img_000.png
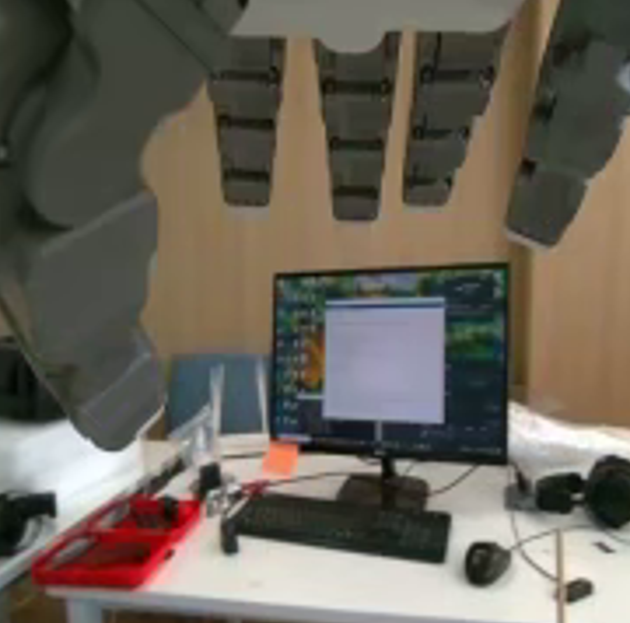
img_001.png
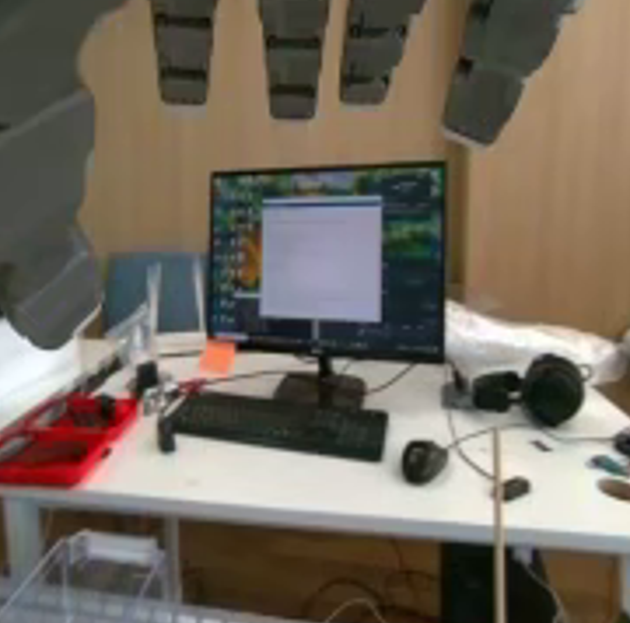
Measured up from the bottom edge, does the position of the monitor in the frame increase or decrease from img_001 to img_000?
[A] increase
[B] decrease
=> B
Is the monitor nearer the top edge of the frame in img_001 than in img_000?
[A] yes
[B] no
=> A
